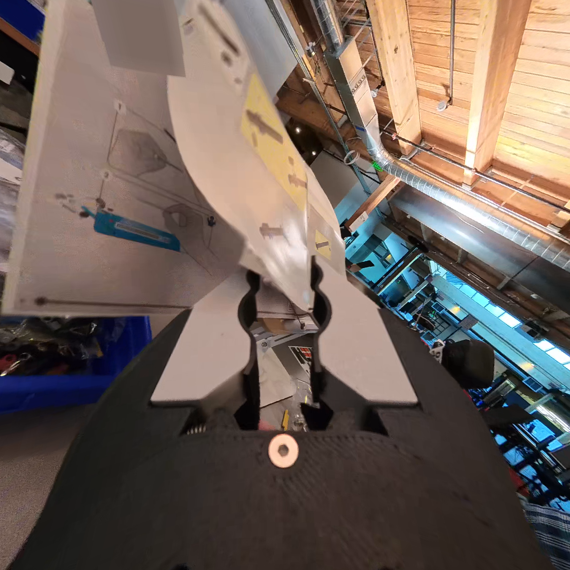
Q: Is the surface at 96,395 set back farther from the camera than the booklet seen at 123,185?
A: yes
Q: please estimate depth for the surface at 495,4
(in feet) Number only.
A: 5.9
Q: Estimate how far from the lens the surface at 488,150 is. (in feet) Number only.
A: 10.9
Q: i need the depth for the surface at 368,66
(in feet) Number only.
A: 12.6
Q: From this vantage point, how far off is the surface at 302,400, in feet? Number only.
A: 1.7
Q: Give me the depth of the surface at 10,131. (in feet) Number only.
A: 6.1
